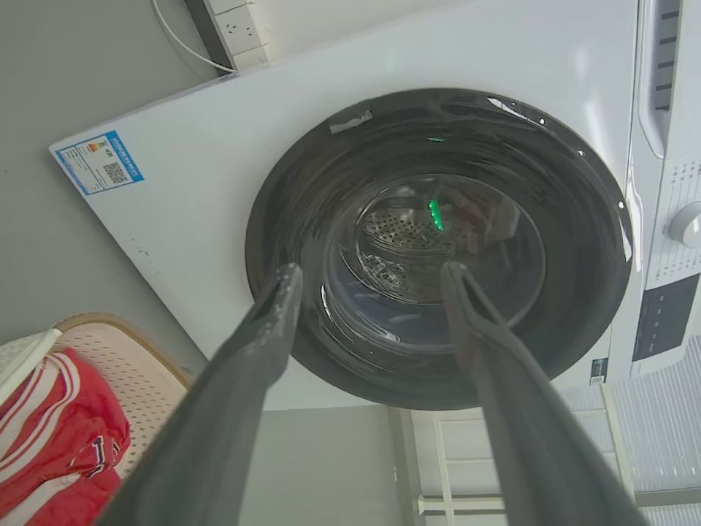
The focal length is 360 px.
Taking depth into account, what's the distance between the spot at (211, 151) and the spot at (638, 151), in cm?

50.9 centimeters

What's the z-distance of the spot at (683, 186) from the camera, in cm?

39.2 centimeters

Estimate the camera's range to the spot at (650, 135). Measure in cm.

36.3 centimeters

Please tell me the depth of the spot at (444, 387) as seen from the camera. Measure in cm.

57.5 centimeters

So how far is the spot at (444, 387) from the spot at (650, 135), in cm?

44.5 centimeters

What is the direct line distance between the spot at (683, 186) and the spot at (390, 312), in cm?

43.1 centimeters

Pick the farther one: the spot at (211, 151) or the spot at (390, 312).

The spot at (390, 312)

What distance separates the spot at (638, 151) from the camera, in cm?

37.3 centimeters

